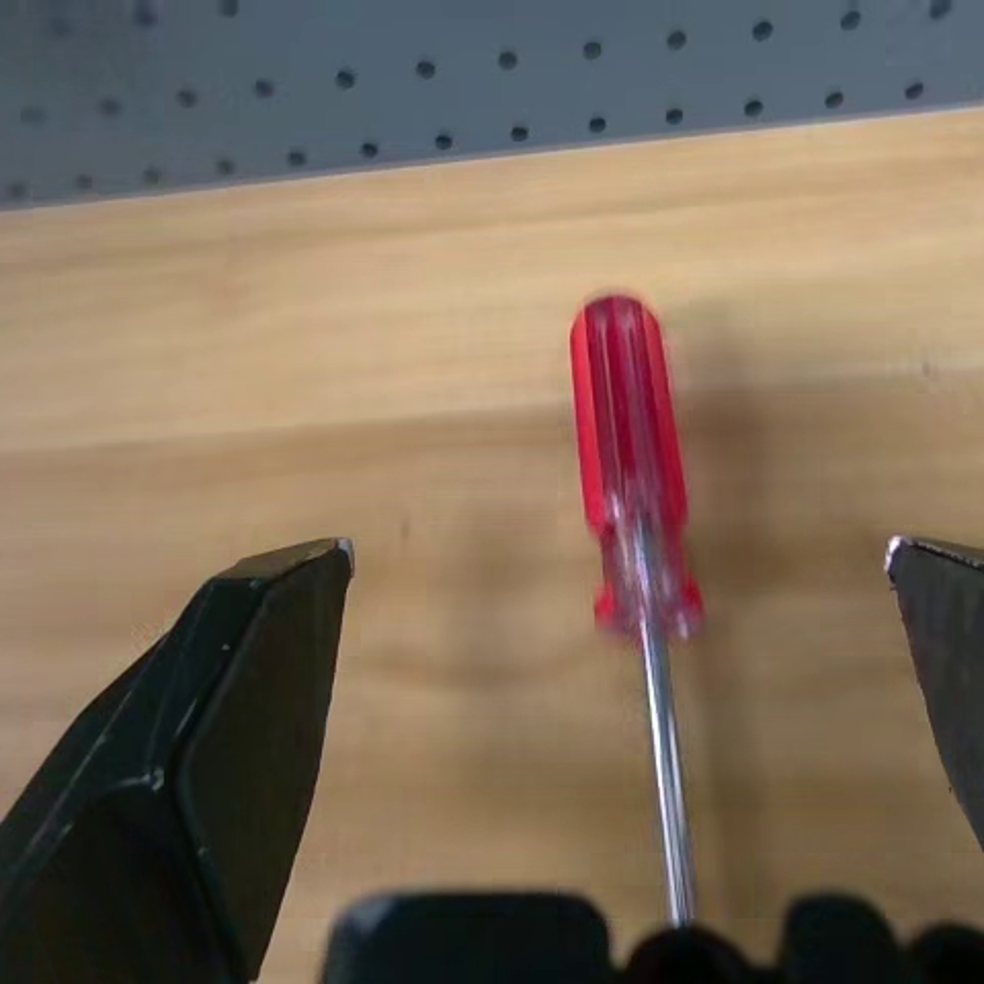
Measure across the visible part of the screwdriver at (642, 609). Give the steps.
Physical size ≈ 2.0 cm
Endpoints: (597, 616), (701, 601)
Size in the image = sqrt((701 - 597)^2 + (616 - 601)^2) = 105 px
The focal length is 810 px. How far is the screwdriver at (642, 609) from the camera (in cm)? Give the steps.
Depth = focal length * physical size / size in the image = 810 * 2.0 / 105 = 15.4 cm
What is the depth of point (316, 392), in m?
0.21
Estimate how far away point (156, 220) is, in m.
0.26
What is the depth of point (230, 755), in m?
0.07
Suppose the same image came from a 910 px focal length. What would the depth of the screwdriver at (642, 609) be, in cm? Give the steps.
Depth = focal length * physical size / size in the image = 910 * 2.0 / 105 = 17.3 cm
